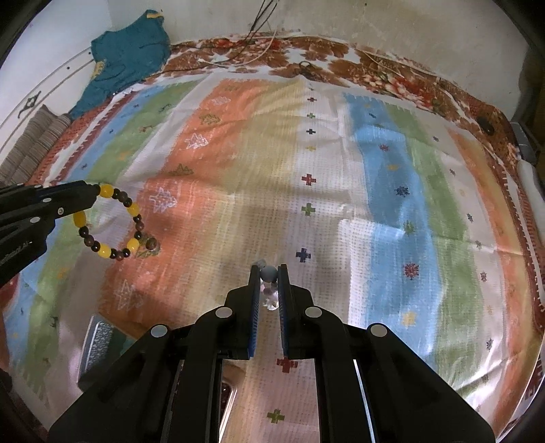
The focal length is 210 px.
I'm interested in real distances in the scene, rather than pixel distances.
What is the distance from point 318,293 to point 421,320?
137mm

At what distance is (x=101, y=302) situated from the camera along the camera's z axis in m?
0.175

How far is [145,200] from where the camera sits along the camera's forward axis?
249 mm

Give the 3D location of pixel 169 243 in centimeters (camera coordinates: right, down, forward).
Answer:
(-12.2, 2.5, 22.8)

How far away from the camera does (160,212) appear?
0.246 m

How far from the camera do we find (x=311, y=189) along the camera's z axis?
26.4 centimetres

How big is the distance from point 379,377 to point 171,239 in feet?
0.799

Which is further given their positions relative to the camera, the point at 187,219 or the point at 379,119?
the point at 379,119

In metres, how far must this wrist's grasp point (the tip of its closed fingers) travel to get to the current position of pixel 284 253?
0.094

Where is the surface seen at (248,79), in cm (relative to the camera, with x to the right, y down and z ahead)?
(-6.0, -36.2, 44.0)

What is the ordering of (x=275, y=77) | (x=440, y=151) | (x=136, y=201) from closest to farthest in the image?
(x=136, y=201) → (x=440, y=151) → (x=275, y=77)

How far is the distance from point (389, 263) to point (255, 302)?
0.631 ft

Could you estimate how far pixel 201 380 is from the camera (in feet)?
0.143

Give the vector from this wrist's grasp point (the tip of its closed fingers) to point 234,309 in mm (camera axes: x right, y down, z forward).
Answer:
(-16, -2, -51)

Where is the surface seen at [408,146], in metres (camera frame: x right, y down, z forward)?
(0.270, -0.150, 0.328)

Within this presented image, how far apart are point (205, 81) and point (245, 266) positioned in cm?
49.7

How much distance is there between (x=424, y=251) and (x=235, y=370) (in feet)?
0.849

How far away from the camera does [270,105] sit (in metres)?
0.371

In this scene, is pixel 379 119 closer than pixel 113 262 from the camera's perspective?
No

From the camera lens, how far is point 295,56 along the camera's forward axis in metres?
0.519

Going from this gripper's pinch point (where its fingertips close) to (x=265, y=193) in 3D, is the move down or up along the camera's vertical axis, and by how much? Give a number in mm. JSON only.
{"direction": "up", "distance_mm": 72}

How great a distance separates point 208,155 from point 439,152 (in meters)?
0.474

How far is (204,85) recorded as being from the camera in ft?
1.395

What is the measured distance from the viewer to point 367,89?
45.3 cm

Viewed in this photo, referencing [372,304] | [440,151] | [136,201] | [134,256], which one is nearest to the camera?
[372,304]

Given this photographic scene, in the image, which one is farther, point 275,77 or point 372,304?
point 275,77

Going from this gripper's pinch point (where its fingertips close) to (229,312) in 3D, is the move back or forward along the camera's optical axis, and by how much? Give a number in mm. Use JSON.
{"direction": "back", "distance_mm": 54}
